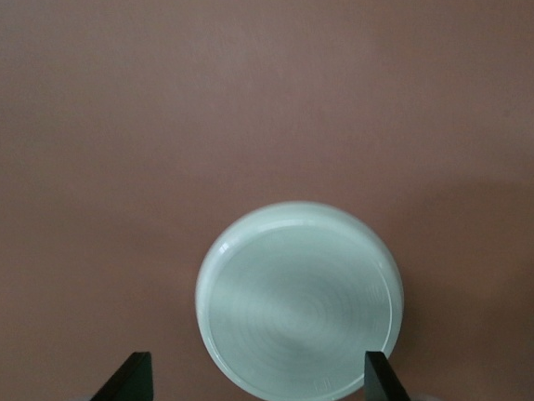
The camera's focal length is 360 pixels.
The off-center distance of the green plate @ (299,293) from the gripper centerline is 2.5cm to the right.
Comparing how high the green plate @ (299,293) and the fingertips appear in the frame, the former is higher.
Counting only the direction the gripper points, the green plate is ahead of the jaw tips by 12.5cm.
